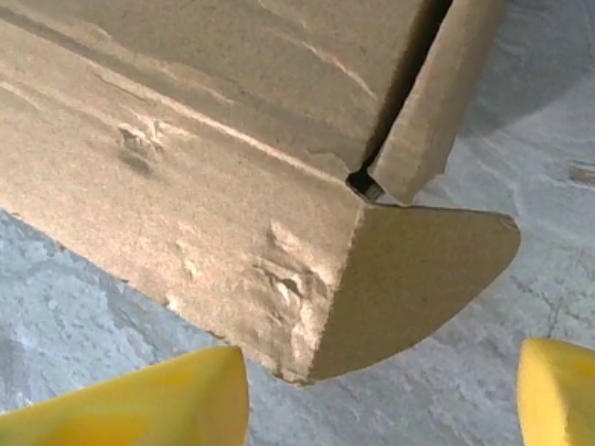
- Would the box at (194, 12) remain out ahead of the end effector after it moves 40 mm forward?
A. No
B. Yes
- A. No
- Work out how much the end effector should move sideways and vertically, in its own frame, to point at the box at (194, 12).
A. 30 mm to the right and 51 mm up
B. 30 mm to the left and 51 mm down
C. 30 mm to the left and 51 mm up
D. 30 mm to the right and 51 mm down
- C. 30 mm to the left and 51 mm up
